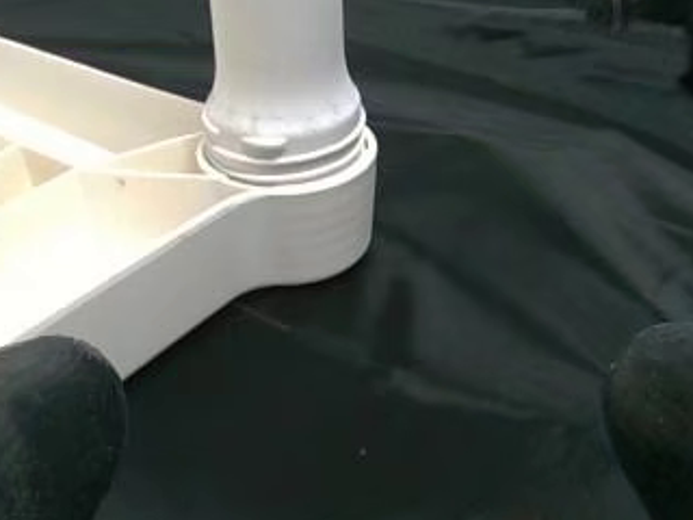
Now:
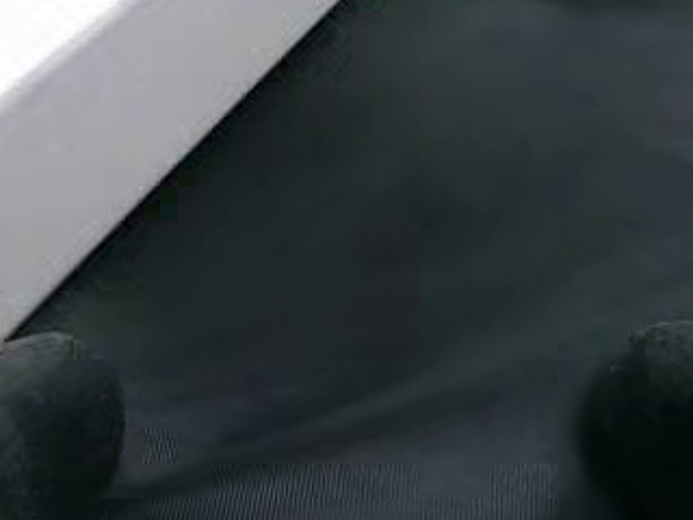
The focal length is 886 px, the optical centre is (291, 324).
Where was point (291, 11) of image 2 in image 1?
hidden
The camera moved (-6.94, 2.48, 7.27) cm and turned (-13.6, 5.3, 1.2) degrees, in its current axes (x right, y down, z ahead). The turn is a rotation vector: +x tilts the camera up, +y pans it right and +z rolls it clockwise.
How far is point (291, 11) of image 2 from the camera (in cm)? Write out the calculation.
In image 1: hidden, so can't triangulate
Depth by eye: about 13.3 cm
